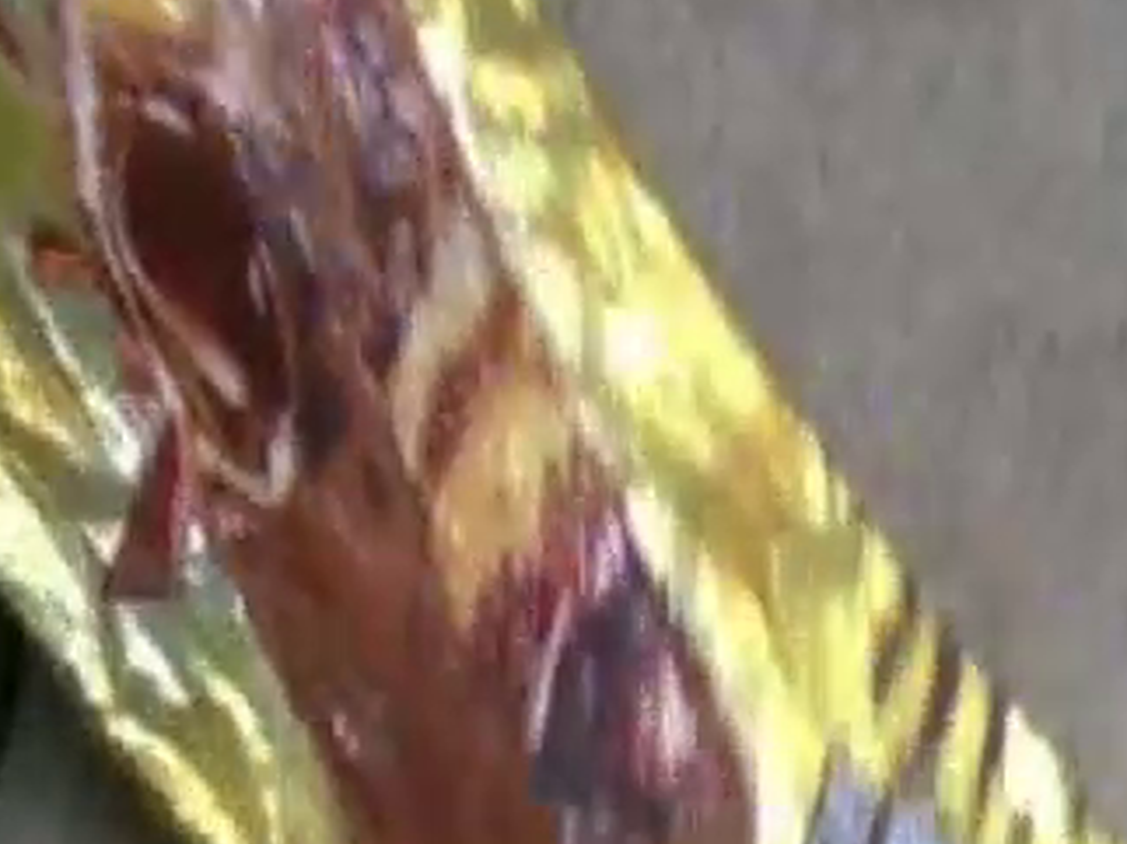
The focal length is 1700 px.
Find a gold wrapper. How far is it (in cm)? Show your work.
Pixel: (481, 569)
Edges: (78, 688), (693, 261)
Span in the image = √((693 - 78)² + (688 - 261)²) = 749 px
Real span ≈ 7.1 cm
Depth = focal length · real span / span in the image = 1700 · 7.1 / 749 = 16.1 cm
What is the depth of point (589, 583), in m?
0.157
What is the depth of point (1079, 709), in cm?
19.2
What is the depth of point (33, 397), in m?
0.137
